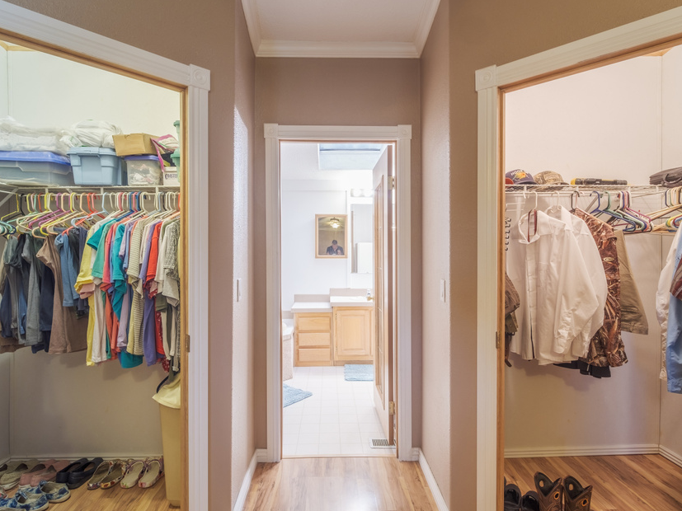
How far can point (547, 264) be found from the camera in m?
2.01

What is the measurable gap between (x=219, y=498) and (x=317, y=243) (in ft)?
12.1

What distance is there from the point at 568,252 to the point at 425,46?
142cm

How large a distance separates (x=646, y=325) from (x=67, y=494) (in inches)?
126

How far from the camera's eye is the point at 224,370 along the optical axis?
5.57ft

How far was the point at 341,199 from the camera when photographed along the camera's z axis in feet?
16.9

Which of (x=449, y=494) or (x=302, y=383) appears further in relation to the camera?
(x=302, y=383)

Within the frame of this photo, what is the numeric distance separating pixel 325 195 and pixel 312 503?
3838 millimetres

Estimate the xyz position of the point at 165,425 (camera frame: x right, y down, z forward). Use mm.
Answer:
(-911, 884, 1930)

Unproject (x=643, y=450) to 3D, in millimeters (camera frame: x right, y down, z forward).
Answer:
(1971, 1272, 2412)

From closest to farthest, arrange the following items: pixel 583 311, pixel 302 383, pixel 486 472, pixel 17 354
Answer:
1. pixel 486 472
2. pixel 583 311
3. pixel 17 354
4. pixel 302 383

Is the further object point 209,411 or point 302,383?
point 302,383

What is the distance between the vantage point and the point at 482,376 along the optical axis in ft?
5.29

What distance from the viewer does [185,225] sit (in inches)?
61.9

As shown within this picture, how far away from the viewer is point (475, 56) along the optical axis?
1.67 m

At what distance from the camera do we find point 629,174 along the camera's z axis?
2.42 meters

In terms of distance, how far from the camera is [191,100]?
1593mm

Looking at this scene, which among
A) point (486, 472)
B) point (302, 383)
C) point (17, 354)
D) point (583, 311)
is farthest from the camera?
point (302, 383)

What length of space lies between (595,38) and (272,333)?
2098 mm

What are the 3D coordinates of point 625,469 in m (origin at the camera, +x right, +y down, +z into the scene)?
(1.73, 1.31, 2.25)

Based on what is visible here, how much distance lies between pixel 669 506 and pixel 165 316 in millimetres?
2766

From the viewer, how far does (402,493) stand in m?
2.03

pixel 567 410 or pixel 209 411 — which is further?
pixel 567 410
